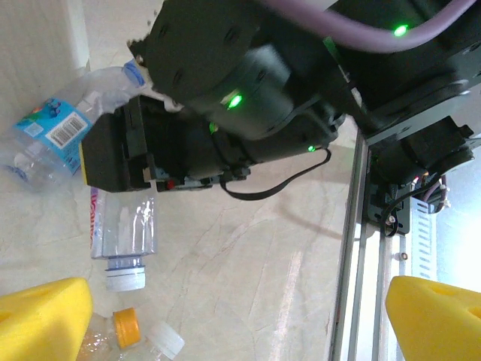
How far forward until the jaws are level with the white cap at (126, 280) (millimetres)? About 118 millimetres, forward only.
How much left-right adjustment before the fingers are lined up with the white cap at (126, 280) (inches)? 3.7 inches left, roughly.
